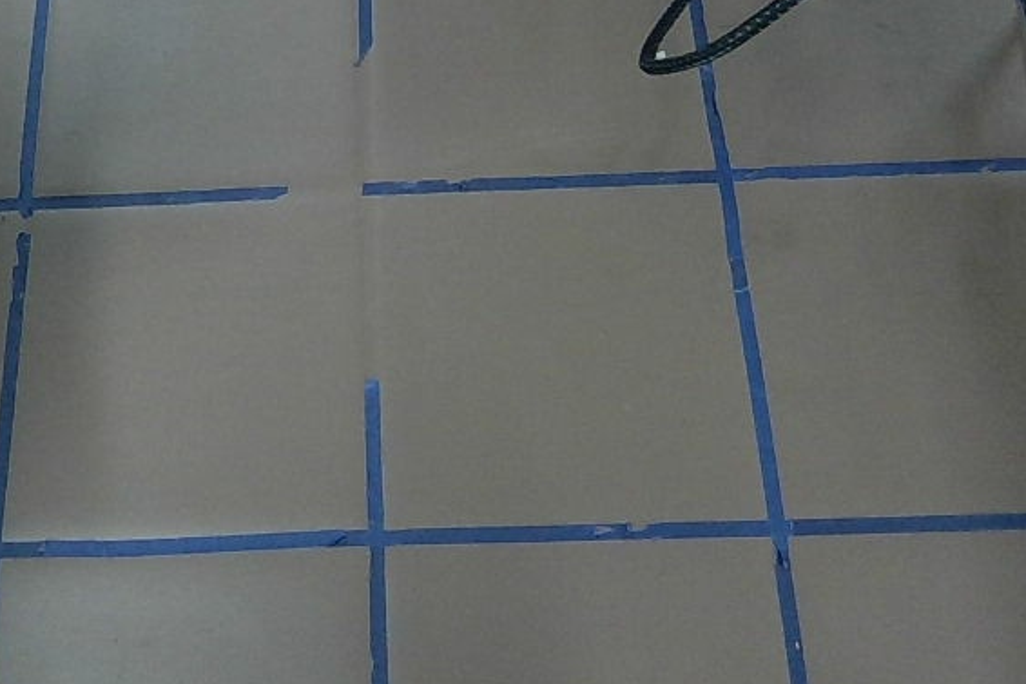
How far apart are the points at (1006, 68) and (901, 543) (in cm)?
35.7
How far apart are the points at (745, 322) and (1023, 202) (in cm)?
21.4
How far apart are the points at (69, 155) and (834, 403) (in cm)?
54.3
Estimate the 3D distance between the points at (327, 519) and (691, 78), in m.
0.403
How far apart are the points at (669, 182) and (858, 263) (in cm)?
13.3
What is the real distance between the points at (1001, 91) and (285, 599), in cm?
60.3
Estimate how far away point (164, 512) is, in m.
0.800
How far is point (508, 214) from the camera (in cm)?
86.9
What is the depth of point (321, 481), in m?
0.802
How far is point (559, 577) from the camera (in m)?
0.768
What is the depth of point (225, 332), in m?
0.846
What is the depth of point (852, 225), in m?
0.855
